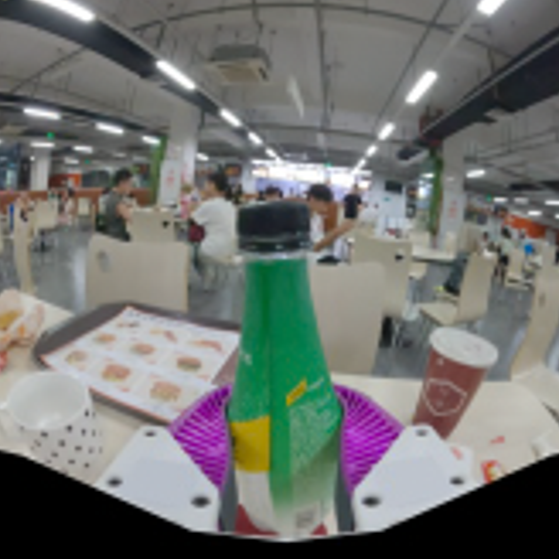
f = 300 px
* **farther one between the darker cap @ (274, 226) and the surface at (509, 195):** the surface at (509, 195)
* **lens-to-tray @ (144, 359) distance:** 409 mm
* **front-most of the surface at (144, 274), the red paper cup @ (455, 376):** the red paper cup @ (455, 376)
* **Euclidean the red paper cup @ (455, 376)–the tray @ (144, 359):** 417 mm
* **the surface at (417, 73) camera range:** 3566 mm
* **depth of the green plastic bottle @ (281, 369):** 96 mm
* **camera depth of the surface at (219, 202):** 2500 mm
